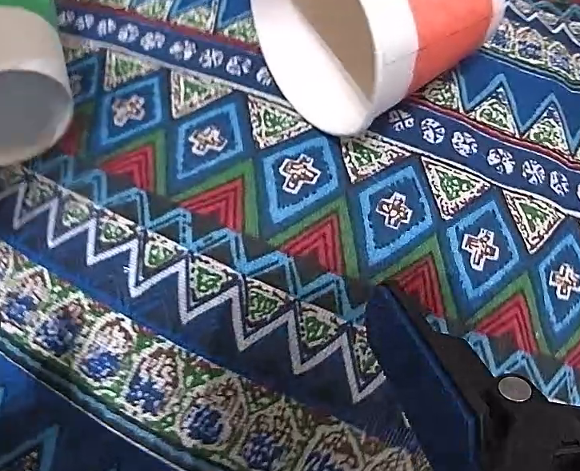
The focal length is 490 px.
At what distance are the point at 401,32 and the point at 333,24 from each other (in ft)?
0.145

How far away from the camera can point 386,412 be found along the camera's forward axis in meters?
0.136

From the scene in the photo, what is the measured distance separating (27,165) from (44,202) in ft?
0.074

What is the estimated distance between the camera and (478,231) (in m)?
0.166

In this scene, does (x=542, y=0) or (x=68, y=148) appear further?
(x=542, y=0)

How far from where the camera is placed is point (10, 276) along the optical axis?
0.149m

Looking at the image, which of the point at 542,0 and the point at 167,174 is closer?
the point at 167,174

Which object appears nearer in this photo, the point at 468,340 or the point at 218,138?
the point at 468,340

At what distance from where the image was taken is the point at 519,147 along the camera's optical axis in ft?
0.606

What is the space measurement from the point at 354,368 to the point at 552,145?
124mm

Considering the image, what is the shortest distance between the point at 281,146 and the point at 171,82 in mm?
56

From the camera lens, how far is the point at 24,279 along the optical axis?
0.149m

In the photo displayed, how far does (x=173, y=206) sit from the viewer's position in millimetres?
166

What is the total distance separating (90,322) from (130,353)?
0.017m

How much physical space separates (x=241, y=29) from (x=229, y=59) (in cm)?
2.0

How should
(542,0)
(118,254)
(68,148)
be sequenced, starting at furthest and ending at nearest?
1. (542,0)
2. (68,148)
3. (118,254)

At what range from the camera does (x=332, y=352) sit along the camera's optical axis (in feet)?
0.473

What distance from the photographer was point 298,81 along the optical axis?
0.190 meters

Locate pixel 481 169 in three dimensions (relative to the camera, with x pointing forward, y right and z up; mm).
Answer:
(179, 74, 22)

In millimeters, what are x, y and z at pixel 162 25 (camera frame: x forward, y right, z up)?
(211, -58, 98)

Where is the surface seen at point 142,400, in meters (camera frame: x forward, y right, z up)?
(0.134, -0.040, -0.049)

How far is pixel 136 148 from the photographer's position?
17.7cm

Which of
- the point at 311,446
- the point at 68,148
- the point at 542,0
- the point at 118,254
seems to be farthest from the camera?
the point at 542,0
